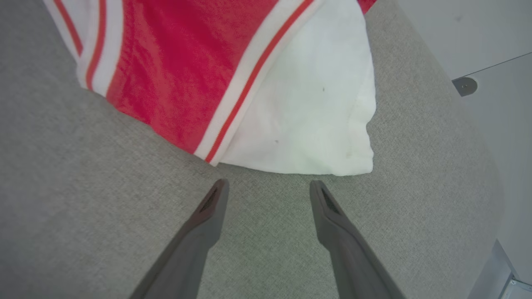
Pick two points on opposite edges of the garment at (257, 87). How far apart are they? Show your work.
Physical size ≈ 19.7 cm
Opposite edges: (84, 87), (373, 87)
Size in pixels = 373 − 84 = 289 px
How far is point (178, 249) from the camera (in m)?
0.069
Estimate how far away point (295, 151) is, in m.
0.149
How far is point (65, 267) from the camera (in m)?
0.127
